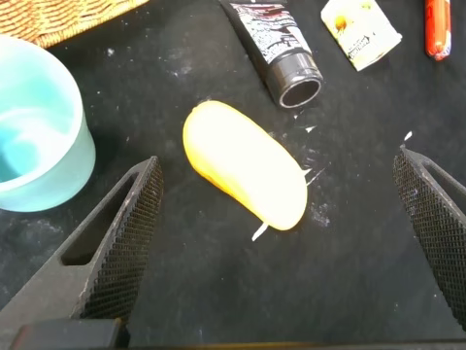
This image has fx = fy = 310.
Input: The teal mug never gets reached by a sideways scan starting at the image centre if the scan goes which way, right or left?
Output: Right
Input: Scanning this photo from bottom to top, which do you reach first, the yellow mango or the black tube?
Output: The yellow mango
Input: If this camera image were flipped horizontally twice, which side of the yellow mango would the teal mug be on: right or left?
Output: Left
